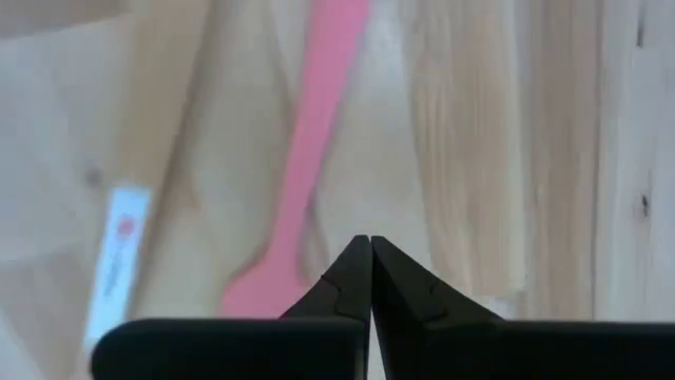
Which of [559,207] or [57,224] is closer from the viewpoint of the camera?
[57,224]

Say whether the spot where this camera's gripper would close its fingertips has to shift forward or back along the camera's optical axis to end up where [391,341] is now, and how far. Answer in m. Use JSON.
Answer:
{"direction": "back", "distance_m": 0.034}

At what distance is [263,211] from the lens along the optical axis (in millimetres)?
137

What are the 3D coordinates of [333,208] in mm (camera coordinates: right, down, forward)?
(-2, 7, 140)

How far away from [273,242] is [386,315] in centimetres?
7.4

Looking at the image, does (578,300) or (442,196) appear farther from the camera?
(578,300)

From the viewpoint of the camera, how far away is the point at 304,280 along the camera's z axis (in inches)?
5.84

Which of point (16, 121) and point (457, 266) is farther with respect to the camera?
point (457, 266)

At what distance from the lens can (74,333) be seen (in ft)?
0.472

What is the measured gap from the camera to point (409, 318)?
0.062 metres

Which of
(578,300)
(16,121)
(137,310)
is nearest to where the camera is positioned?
(16,121)

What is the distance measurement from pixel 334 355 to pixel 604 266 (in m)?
0.184

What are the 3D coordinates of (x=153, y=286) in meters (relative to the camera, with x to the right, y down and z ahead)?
(-0.076, 0.039, 0.141)

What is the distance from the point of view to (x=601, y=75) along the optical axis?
13.6cm

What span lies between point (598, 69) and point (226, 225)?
0.160 m

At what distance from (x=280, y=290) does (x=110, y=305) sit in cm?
7.0

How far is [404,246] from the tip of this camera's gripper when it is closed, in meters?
0.044

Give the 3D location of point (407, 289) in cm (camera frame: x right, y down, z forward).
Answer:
(1.4, 1.9, 6.8)

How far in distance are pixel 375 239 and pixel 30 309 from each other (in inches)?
5.73

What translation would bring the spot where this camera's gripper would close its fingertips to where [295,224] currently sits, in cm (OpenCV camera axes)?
(-2.8, -0.5, 3.1)

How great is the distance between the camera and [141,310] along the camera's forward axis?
14.4 centimetres

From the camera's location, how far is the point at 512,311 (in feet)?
0.544

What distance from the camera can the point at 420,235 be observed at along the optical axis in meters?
0.148

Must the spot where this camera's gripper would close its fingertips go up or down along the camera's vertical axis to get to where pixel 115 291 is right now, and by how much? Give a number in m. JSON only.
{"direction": "down", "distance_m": 0.023}

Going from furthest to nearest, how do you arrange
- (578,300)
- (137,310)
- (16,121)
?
(578,300), (137,310), (16,121)

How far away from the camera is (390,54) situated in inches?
4.92

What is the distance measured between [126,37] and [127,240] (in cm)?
7.4
